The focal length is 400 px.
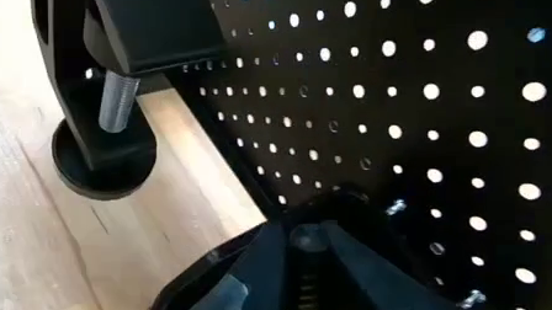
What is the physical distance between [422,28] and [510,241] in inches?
3.51

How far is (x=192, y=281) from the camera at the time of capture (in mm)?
138

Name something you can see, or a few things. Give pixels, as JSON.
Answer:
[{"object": "black C-clamp", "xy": [117, 62]}]

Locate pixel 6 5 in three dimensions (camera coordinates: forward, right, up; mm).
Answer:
(318, -217, 121)

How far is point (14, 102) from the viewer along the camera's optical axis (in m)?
0.269

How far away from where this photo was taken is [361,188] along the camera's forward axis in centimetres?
20.4

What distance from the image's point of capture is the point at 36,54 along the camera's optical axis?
0.987ft

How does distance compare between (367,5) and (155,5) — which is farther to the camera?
(367,5)

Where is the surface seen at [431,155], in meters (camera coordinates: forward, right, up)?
(0.169, 0.065, 0.000)

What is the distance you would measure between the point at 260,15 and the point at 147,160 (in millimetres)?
110

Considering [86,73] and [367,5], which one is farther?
[367,5]

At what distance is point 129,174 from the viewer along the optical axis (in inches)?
6.15

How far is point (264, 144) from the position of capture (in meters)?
0.256

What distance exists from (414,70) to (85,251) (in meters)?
0.201

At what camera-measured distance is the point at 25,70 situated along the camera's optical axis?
11.32 inches

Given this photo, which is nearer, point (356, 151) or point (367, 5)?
point (367, 5)

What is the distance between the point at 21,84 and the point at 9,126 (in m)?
0.039

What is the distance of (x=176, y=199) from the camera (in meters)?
0.272
